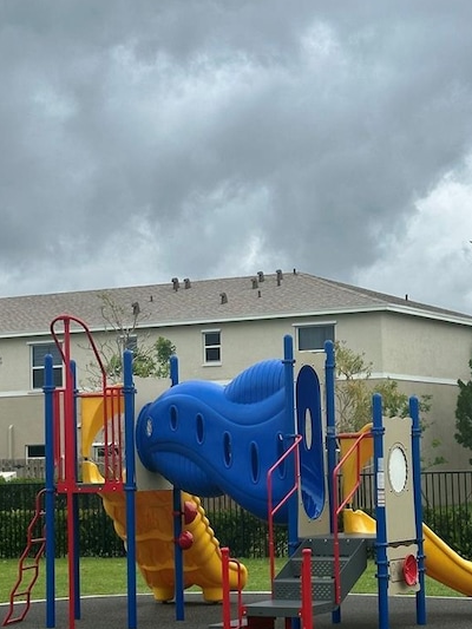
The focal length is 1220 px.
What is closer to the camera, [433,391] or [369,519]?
[369,519]

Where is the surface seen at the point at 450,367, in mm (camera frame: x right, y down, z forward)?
(7164, 1779, 40682)

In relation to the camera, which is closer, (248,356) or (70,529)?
(70,529)

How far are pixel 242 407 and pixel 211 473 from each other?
83 centimetres

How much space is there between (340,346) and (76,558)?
77.9 ft

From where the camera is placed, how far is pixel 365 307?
37227 mm

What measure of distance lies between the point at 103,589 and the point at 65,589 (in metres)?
0.65

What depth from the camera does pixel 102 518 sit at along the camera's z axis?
24044 mm

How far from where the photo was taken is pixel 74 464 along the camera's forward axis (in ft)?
43.1

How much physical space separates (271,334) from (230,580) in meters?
23.2

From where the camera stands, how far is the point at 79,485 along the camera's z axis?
13.3 m

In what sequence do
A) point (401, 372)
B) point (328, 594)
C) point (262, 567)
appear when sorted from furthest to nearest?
point (401, 372)
point (262, 567)
point (328, 594)

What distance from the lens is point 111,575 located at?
20.1m

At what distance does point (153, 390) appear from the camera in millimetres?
15092

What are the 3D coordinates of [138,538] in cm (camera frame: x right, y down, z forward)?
(-125, 287, 1548)

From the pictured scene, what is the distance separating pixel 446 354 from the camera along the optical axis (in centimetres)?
4057

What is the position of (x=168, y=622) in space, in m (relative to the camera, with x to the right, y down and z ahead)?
(-0.78, 3.54, 13.85)

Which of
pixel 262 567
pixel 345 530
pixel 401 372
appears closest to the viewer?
pixel 345 530

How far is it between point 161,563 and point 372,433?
4.01 m

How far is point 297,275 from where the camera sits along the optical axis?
41.6 meters

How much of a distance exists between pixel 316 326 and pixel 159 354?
5.04 metres

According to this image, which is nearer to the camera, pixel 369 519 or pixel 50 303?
pixel 369 519

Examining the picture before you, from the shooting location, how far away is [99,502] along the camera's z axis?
24.1 metres
